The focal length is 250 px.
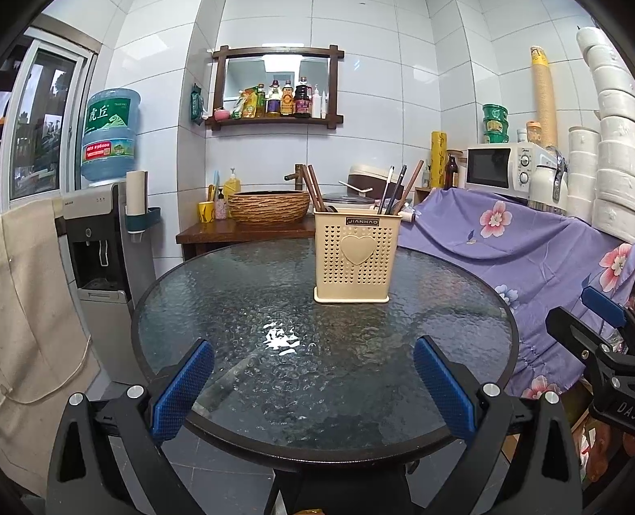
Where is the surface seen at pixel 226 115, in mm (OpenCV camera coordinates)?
(-488, -778, 1126)

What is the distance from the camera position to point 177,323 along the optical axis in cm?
33.9

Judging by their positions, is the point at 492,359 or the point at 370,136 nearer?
the point at 492,359

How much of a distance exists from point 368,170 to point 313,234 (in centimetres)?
49.8

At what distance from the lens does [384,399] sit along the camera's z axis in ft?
0.728

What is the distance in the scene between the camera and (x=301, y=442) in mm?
173

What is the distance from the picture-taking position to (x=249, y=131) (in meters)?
1.256

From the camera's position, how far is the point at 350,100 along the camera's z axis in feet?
4.156

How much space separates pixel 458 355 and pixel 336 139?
4.399 ft

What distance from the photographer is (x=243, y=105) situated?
1.127 meters

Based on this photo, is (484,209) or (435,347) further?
(484,209)

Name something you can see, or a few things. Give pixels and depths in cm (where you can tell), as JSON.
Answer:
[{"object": "purple floral cloth", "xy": [518, 247], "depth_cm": 64.5}, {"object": "cream perforated utensil holder", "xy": [355, 256], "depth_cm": 39.9}, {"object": "woven basin", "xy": [268, 205], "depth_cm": 98.2}, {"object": "microwave", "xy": [501, 169], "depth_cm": 83.3}, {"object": "water dispenser", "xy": [99, 247]}, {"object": "round glass table", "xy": [242, 319]}]

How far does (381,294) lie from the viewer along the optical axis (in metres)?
0.425

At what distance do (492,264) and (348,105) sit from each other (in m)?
1.163

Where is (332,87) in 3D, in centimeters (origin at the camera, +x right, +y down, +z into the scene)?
(9.1, -99.4, 120.5)

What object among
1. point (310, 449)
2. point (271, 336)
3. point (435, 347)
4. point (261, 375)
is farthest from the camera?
point (271, 336)

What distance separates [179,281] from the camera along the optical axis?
49.2 cm

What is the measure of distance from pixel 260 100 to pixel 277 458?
1.449m
